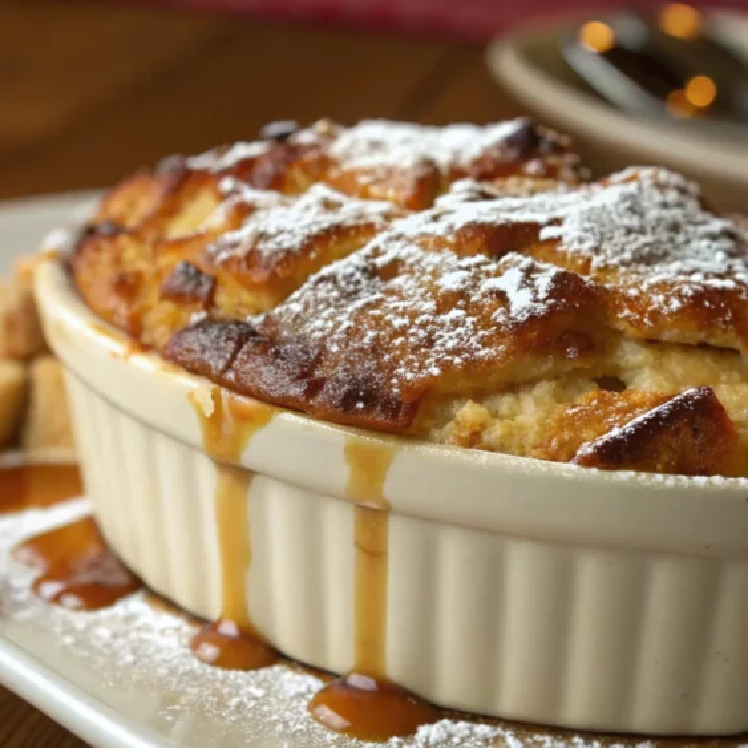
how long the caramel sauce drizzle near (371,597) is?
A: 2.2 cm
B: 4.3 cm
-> B
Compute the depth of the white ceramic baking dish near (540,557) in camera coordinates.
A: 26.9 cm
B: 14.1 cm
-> A
